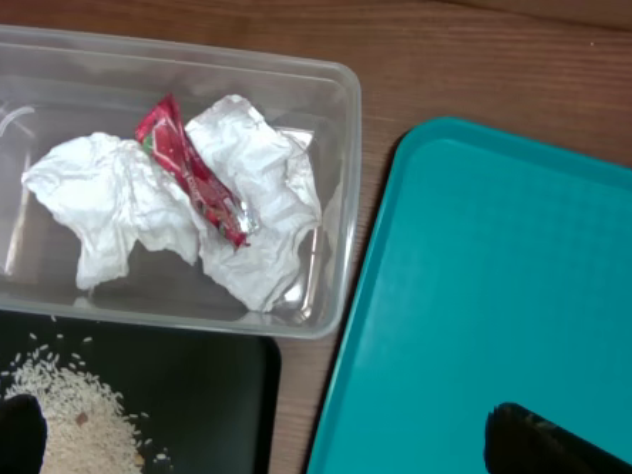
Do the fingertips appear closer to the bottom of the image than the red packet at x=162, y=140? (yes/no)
yes
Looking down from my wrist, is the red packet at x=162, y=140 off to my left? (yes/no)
yes
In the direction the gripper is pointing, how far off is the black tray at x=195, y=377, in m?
0.237 m
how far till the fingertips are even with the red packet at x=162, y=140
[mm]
297 mm
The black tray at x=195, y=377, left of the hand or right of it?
left
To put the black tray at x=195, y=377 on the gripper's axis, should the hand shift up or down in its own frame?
down
